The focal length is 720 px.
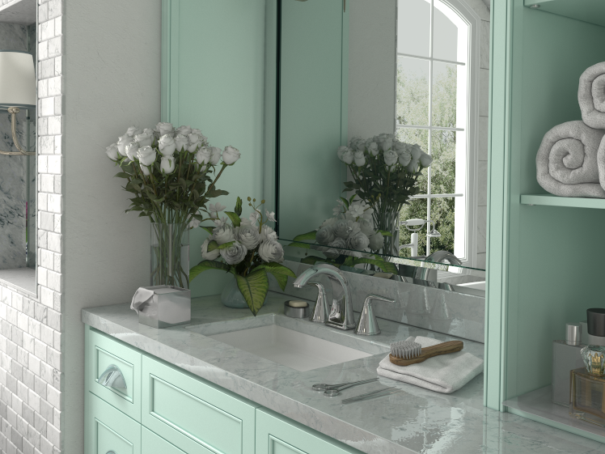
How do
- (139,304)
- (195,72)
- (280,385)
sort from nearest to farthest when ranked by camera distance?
(280,385), (139,304), (195,72)

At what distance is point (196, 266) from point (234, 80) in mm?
743

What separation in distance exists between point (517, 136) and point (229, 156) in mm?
1144

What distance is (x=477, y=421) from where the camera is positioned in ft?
4.77

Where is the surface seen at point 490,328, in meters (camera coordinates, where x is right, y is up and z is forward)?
(0.40, -0.21, 1.51)

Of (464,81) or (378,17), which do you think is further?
(378,17)

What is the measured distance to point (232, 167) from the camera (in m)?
2.80

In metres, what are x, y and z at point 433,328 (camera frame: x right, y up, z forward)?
(0.40, -0.31, 2.21)

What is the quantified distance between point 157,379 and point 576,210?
1.25m

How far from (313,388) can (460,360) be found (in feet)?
1.24

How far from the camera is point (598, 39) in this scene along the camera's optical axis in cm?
164

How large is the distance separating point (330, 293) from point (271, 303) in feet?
0.73

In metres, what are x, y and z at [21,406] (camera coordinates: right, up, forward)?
(-1.07, -0.68, 2.86)

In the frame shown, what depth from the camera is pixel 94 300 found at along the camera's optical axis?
2.57 metres

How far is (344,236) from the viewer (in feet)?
8.32

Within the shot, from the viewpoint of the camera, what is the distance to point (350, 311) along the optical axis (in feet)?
7.38

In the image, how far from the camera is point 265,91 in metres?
2.85

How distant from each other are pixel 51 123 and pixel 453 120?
4.53ft

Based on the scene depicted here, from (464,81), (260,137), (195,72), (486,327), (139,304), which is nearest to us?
(486,327)

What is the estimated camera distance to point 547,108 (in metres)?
1.53

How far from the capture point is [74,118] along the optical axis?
247 centimetres

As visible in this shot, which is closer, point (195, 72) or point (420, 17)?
point (420, 17)

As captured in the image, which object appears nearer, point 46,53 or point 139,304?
point 139,304
